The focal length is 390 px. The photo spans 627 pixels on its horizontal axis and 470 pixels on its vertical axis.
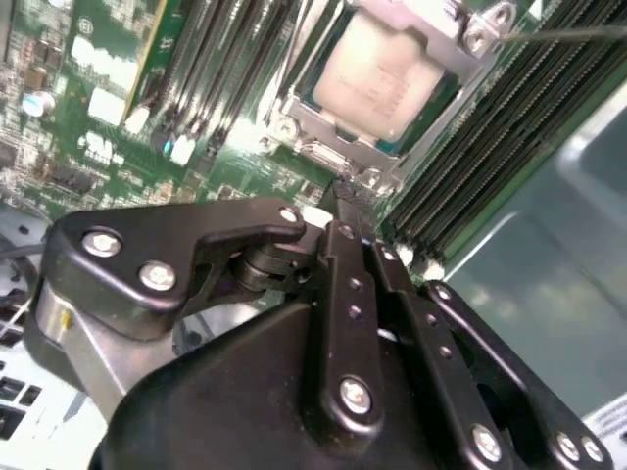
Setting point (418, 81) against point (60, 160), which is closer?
point (418, 81)

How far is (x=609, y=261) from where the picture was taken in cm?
13.9

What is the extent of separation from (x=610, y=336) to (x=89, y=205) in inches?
8.94

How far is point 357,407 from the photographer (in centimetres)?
6.0

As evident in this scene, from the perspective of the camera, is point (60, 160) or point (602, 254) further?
point (60, 160)

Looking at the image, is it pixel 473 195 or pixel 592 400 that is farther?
pixel 473 195

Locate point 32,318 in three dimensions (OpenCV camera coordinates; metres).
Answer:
(-0.055, 0.017, 0.076)

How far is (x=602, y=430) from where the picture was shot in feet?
0.388

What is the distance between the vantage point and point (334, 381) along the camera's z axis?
0.063 m

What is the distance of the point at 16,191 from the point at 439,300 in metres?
0.202

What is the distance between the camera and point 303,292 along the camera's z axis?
10.6 centimetres

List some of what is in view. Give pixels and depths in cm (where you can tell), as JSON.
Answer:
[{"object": "cover", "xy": [322, 136], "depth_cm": 17.0}, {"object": "memory sockets", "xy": [470, 165], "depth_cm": 18.2}, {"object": "thin rod", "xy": [568, 34]}, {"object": "cpu", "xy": [377, 70], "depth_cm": 15.4}]

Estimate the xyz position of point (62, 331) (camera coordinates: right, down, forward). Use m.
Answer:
(-0.047, 0.018, 0.072)

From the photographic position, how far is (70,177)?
18.6cm

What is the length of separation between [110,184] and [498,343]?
17.9 centimetres

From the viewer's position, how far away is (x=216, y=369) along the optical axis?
2.46 inches

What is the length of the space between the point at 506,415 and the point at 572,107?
142 mm

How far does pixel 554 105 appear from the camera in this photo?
0.168 meters
